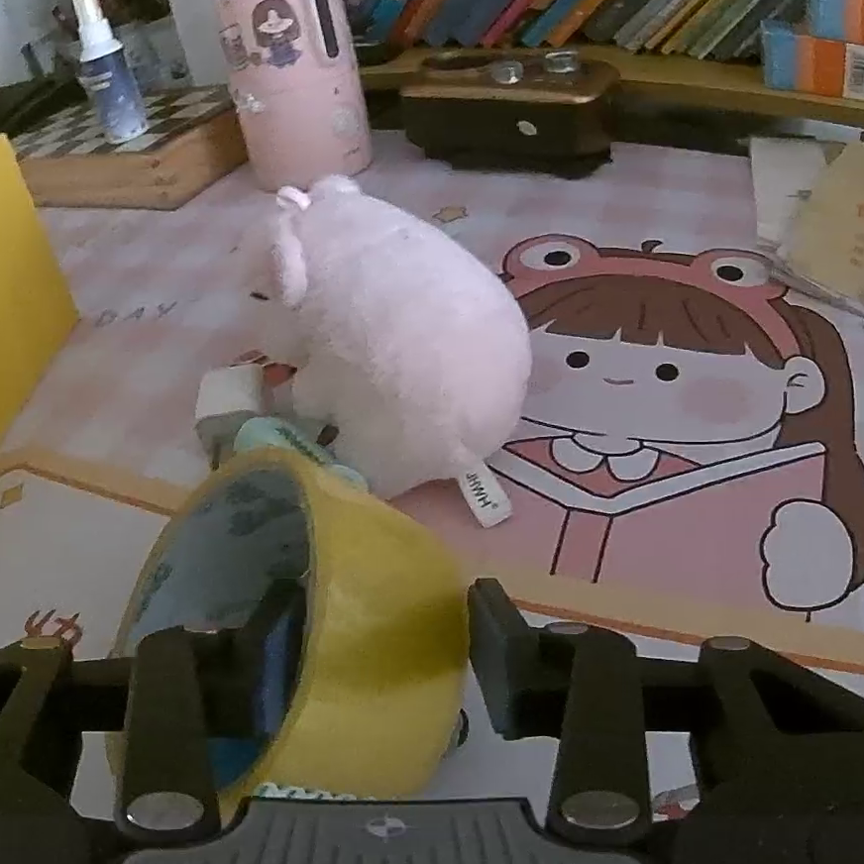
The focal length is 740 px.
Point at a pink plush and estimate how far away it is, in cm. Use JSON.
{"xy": [410, 345], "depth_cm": 21.5}
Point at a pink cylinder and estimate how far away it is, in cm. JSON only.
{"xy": [278, 0], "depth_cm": 38.5}
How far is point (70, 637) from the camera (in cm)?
22.9
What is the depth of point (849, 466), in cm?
22.4
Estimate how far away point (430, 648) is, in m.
0.125
